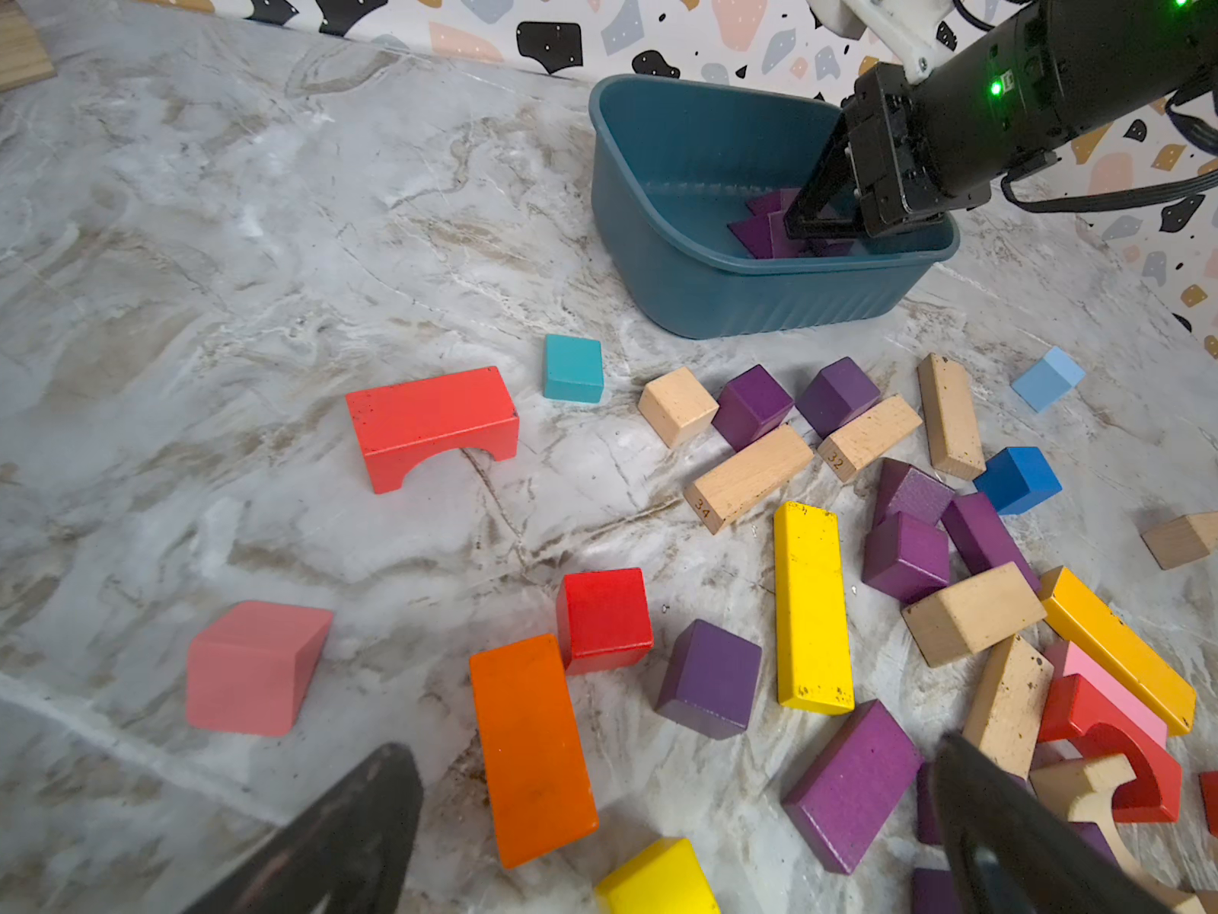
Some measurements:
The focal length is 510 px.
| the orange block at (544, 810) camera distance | 15 cm |
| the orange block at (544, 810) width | 3 cm |
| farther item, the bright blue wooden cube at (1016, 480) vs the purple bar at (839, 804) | the bright blue wooden cube |
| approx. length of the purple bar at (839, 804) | 6 cm |
